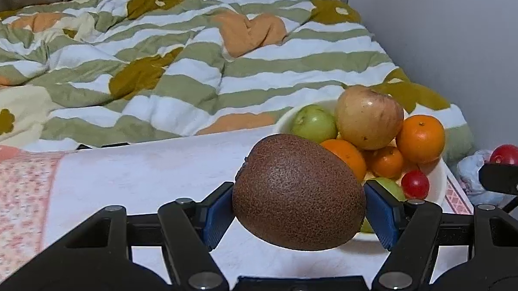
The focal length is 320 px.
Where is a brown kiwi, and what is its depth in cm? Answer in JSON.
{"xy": [295, 195], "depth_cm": 12.9}
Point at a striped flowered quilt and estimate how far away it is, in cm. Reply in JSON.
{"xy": [118, 64], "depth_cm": 72.8}
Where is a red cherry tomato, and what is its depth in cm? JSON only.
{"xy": [415, 183], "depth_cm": 32.7}
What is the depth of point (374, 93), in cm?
32.3
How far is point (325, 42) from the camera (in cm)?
93.4
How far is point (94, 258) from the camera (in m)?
0.061
